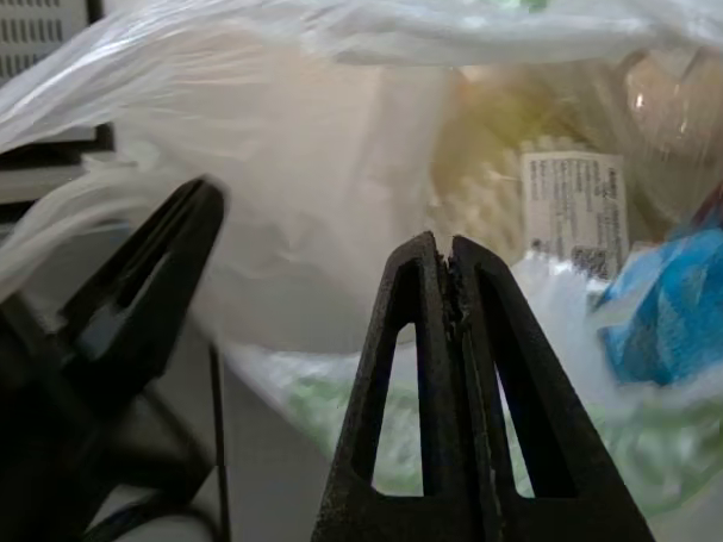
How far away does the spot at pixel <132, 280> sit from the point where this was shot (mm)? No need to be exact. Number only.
259
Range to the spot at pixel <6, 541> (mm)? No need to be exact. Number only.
247
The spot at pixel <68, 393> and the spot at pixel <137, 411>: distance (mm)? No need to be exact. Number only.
24
